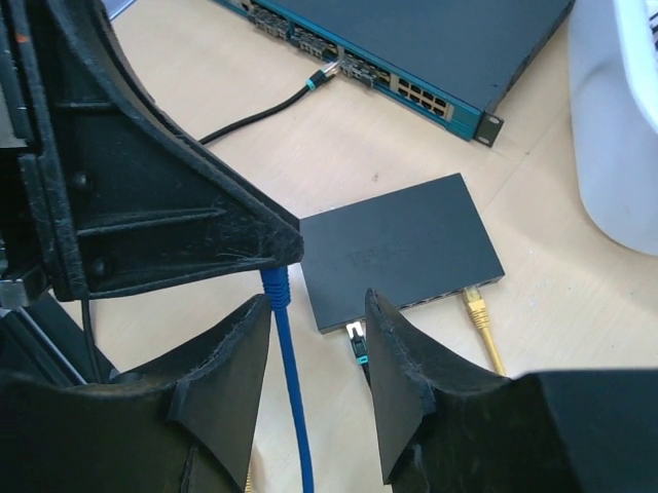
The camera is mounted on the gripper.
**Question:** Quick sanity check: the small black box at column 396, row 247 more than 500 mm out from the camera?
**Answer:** no

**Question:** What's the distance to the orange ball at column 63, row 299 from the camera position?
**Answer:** not visible

